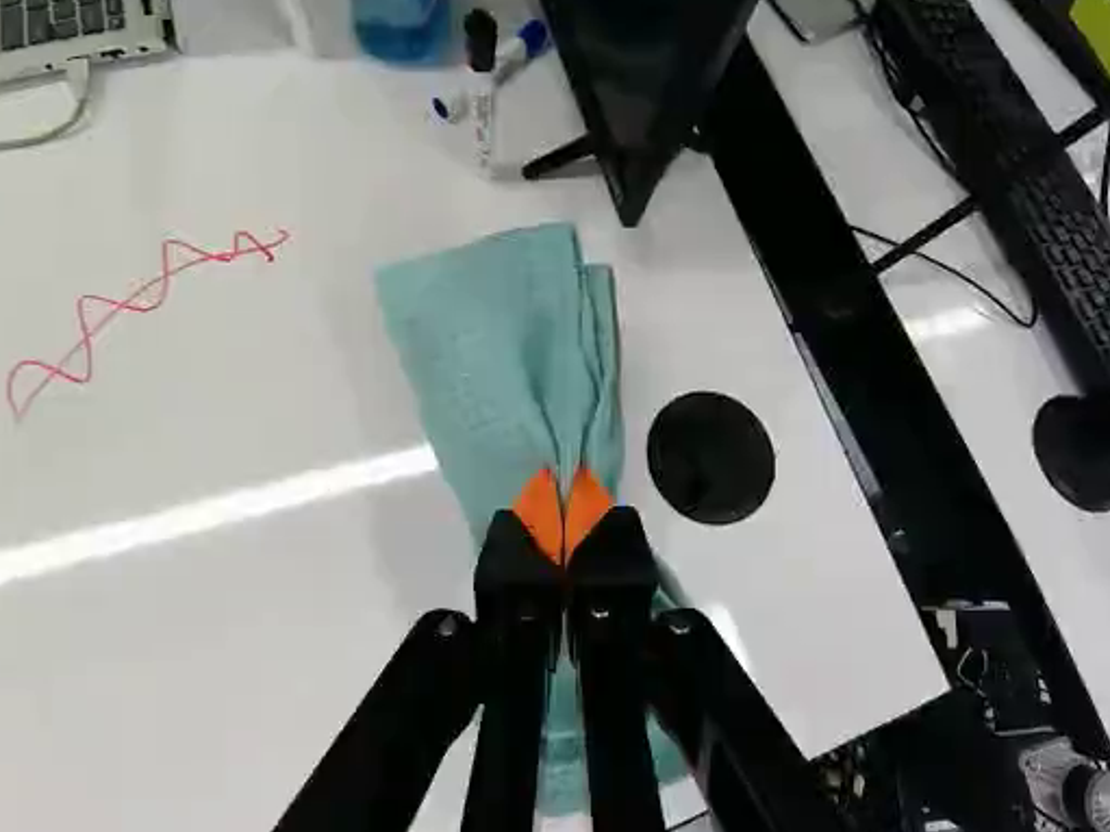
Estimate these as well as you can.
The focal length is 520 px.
object width the black disc at (711, 459) (inches): 3
deeper of the red scribble at (92, 322) and the green towel at (509, 326): red scribble
